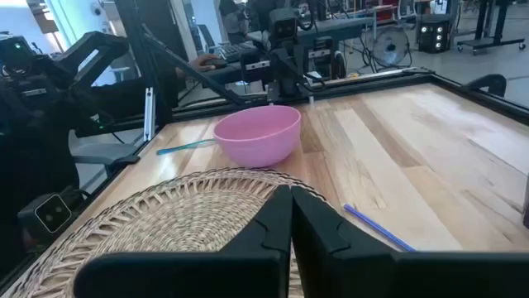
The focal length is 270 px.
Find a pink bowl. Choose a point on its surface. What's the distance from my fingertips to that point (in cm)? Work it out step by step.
Where the fingertips would meet: at (290, 196), depth ≈ 10.9 cm
Pink bowl: at (252, 127), depth ≈ 53.7 cm
Ahead = object depth − fingertip depth = 53.7 − 10.9 = 42.8 cm
Right of the fingertips ≈ -3.5 cm
Down from the fingertips ≈ -6.5 cm
Total distance = √(ahead² + right² + down²) = √(42.8² + (-3.5)² + (-6.5)²) = 43.4 cm
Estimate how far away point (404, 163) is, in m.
0.381
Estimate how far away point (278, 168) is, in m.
0.441
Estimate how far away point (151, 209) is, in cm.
37.0
